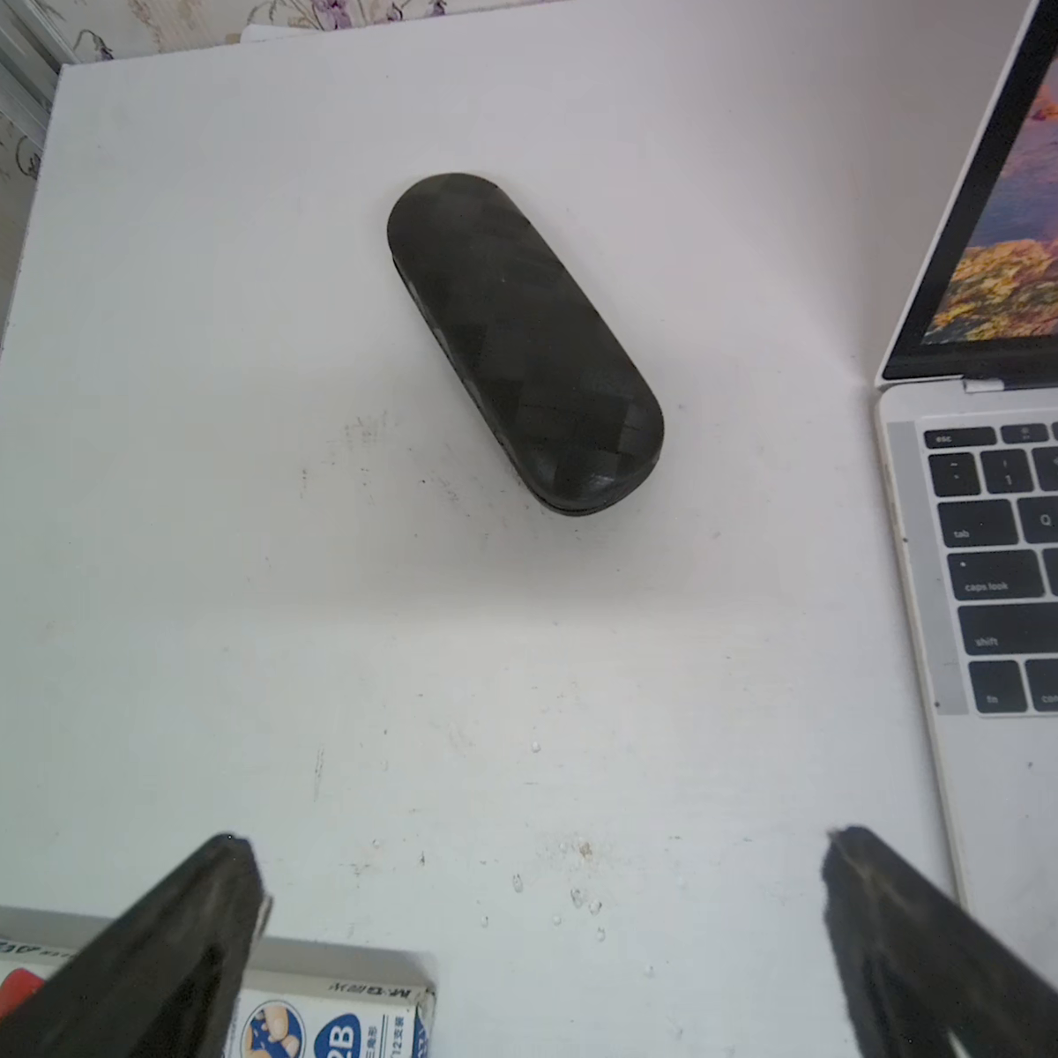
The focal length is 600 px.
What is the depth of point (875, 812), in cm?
21.0
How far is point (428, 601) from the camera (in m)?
0.248
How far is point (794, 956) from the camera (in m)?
0.203
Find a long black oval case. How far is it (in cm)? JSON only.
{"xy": [566, 402], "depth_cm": 22.6}
